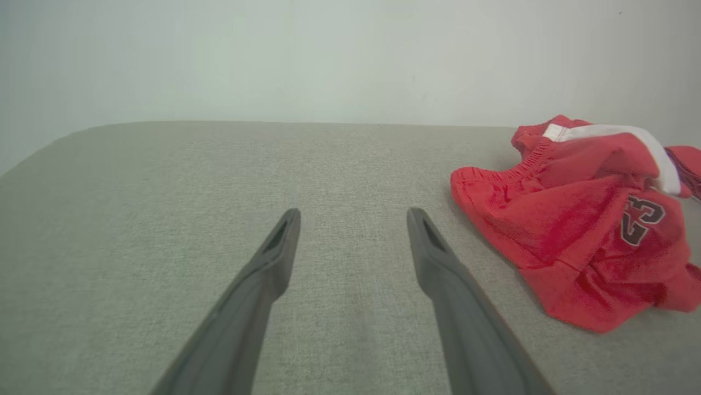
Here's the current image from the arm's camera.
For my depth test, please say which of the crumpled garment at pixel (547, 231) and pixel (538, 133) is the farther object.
pixel (538, 133)
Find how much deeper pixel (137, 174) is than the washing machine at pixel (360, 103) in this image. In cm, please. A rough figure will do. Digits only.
not in the image
